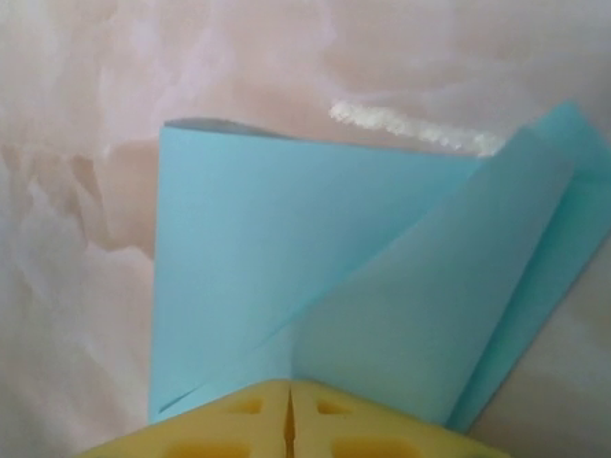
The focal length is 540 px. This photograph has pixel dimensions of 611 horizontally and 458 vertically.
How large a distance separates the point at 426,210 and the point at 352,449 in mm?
34

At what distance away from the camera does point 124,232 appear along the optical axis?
0.12 m

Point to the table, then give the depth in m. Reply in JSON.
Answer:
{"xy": [59, 30], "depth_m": 0.129}

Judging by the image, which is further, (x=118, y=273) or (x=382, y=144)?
(x=118, y=273)

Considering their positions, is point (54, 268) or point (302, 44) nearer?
point (302, 44)

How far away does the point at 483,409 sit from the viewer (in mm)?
79

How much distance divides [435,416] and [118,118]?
89 mm

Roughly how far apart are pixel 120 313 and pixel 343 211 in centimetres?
6.9

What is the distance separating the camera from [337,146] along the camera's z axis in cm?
8.5

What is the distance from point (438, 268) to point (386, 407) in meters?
0.02

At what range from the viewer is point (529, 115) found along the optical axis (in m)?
0.07

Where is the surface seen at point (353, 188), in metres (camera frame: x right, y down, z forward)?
(0.007, -0.006, 0.084)

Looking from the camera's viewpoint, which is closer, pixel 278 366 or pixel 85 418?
pixel 278 366

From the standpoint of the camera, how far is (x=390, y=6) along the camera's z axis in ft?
0.26

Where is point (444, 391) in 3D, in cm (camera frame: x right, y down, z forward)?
(2.0, 2.3, 7.9)

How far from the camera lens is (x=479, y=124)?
0.07 meters

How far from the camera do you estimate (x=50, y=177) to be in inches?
5.47

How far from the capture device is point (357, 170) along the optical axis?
0.272ft
